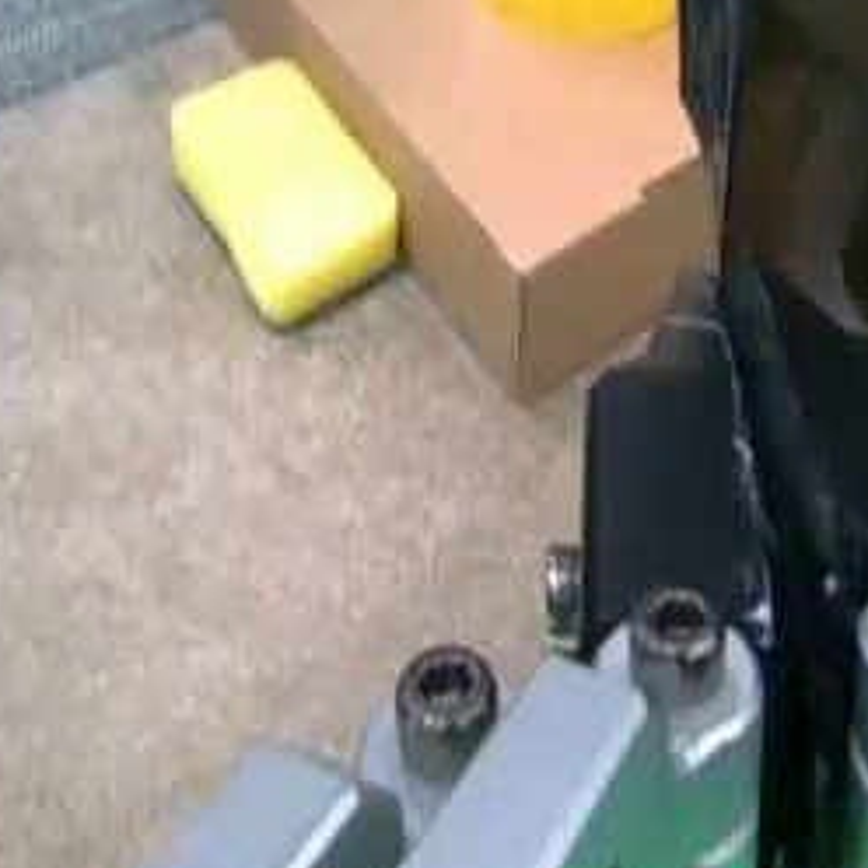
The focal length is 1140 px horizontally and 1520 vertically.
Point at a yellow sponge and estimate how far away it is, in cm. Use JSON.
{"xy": [306, 215], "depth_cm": 51.2}
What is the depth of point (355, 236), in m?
0.51
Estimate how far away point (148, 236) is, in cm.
53.3
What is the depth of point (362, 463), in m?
0.47
